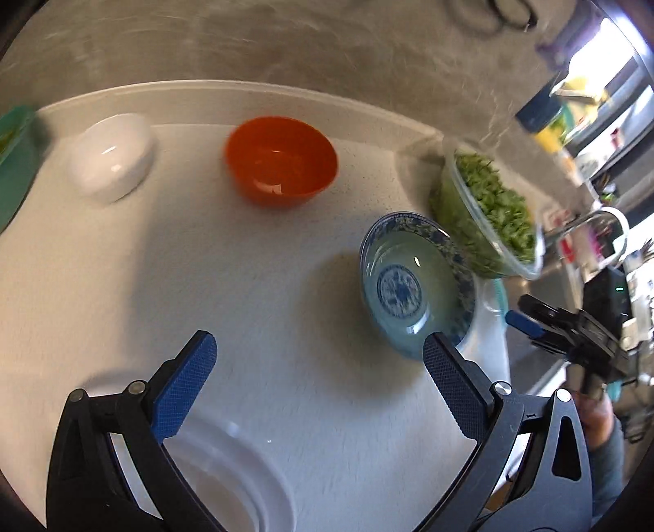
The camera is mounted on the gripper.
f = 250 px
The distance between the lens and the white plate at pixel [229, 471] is 15.3 centimetres.
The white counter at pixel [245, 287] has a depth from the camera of 22.4 centimetres.
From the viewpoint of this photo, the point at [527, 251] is 31.0 centimetres away.
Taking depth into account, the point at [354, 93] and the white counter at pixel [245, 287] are 27.2 centimetres apart.
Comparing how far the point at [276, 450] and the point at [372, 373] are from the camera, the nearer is the point at [276, 450].
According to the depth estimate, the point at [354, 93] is 27.1 centimetres from the camera.
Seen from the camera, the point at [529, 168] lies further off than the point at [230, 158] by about 18.7 centimetres.
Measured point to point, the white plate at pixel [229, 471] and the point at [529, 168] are 76.8 centimetres apart.
